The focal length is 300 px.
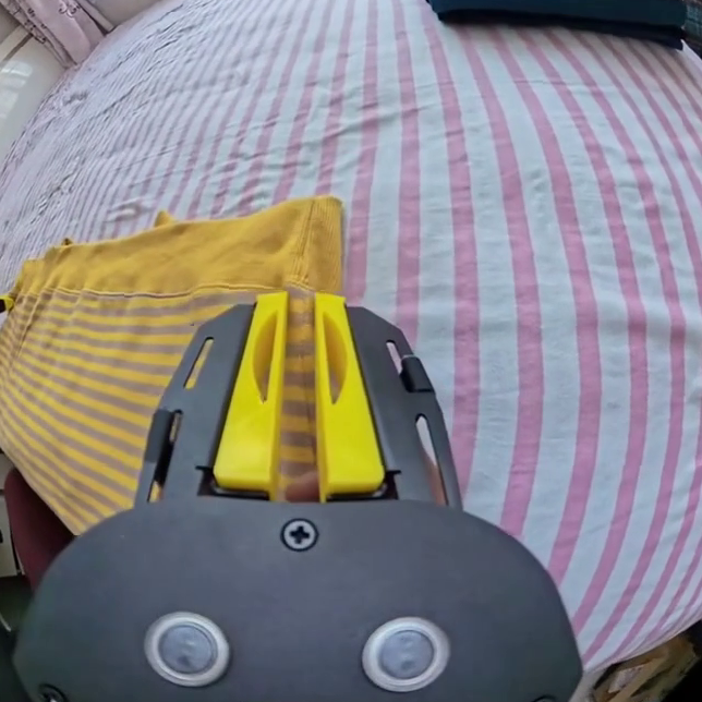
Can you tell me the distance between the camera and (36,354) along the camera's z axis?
381mm

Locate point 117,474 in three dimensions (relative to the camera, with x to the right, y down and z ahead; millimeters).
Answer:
(-251, 152, 265)

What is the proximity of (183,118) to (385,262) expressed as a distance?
0.54 meters

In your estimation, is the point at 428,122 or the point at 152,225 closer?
the point at 428,122

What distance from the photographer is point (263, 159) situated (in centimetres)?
34.0

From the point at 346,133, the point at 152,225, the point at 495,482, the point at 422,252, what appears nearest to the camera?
the point at 495,482

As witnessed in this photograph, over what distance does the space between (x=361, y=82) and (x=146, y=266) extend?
401mm

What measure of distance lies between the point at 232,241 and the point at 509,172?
0.30 metres

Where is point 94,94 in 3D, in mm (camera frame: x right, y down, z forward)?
(-1119, -1107, 696)

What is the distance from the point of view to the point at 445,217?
0.26 m

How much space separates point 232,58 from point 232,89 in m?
0.16

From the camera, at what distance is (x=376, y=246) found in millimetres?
279

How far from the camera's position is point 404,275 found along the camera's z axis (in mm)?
267

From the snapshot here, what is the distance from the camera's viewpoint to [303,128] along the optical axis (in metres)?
0.33

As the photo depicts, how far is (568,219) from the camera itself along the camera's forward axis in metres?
0.23

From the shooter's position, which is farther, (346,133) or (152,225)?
(152,225)

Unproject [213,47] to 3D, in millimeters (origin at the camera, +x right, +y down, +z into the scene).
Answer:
(-327, -765, 464)

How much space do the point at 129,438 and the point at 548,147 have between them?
55.1 centimetres

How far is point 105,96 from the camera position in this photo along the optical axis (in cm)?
63.7

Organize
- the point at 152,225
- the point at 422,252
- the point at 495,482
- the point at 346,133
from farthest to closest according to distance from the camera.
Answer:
the point at 152,225 > the point at 346,133 > the point at 422,252 > the point at 495,482

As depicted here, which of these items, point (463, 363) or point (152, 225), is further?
point (152, 225)

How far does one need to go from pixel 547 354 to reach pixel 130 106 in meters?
1.09

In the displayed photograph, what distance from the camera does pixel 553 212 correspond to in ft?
0.76
